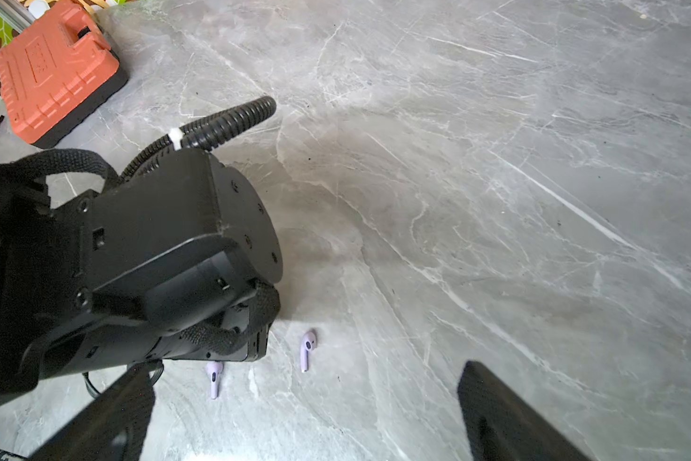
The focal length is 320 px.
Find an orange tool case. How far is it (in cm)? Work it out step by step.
Pixel: (62, 71)
Endpoints: (8, 113), (101, 35)
Span in the image = √((101 - 8)² + (113 - 35)²) = 121 px
Actual span ≈ 19.2 cm
Distance = focal length × actual span / span in the image = 320 × 19.2 / 121 = 50.8 cm
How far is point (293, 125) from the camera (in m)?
0.41
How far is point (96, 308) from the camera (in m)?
0.11
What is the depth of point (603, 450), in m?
0.22
